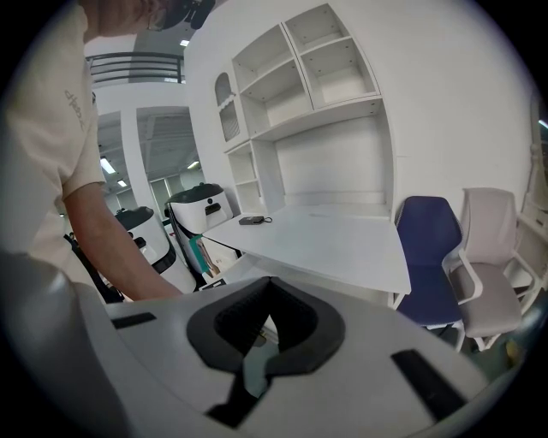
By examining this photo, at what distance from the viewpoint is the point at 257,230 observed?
0.686m

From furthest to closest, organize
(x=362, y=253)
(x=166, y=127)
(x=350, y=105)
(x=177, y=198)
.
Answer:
(x=166, y=127) → (x=177, y=198) → (x=350, y=105) → (x=362, y=253)

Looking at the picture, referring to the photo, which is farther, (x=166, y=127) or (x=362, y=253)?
(x=166, y=127)

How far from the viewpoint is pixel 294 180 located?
3.022 feet

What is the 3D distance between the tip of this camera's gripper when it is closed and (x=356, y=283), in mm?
284

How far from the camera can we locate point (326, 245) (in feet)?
1.432

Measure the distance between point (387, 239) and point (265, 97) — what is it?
42.16 inches

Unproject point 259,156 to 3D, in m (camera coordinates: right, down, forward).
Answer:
(-0.077, -0.384, 0.784)

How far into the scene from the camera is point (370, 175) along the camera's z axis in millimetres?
611

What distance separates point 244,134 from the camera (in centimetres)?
71.4

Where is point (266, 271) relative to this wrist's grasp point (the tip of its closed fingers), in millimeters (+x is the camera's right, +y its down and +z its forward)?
(-16, 198, 448)

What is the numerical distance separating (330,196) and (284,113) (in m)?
0.644

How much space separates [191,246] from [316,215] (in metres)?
0.938

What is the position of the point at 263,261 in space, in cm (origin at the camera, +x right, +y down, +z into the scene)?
(-4.3, 22.7, 62.4)

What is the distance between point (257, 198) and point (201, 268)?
0.783m

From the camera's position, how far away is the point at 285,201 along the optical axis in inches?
40.39

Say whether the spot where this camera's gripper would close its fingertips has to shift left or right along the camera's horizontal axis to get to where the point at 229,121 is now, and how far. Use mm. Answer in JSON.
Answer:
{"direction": "left", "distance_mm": 286}

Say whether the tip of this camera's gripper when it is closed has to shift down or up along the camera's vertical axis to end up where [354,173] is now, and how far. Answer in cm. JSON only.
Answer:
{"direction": "up", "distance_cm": 30.2}

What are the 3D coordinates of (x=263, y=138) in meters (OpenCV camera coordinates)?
(-0.054, -0.493, 0.746)

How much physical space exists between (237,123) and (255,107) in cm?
17.8

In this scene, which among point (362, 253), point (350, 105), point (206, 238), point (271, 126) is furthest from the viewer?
point (271, 126)

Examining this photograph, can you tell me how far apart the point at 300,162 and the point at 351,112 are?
442mm

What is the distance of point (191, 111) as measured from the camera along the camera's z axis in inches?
55.06

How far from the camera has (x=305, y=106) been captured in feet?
2.136

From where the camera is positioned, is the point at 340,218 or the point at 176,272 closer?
the point at 340,218

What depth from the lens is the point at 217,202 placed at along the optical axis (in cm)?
118.6

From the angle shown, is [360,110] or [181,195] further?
[181,195]
